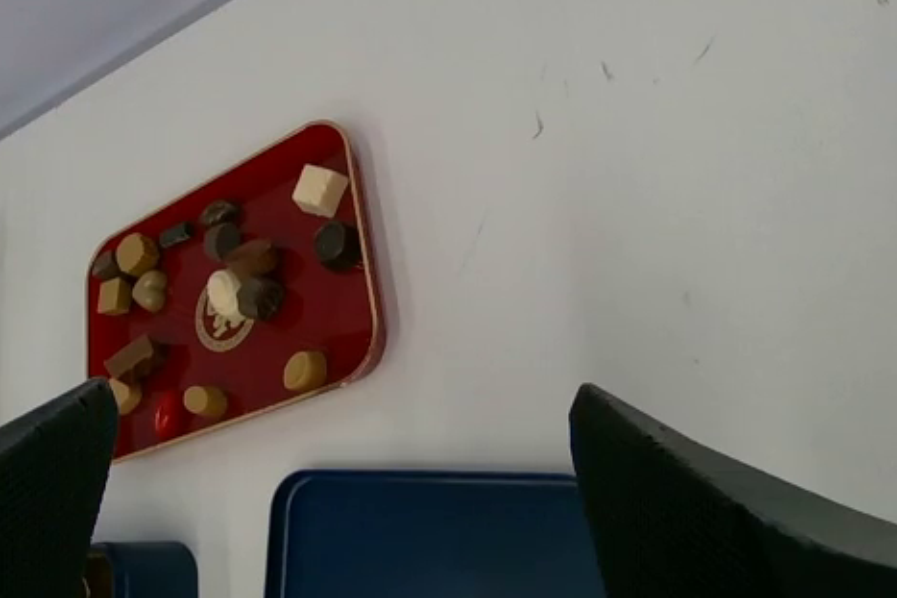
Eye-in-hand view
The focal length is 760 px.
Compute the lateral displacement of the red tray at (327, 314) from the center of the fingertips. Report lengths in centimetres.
1.4 cm to the left
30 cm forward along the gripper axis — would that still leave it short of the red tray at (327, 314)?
no
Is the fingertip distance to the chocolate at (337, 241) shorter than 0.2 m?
no
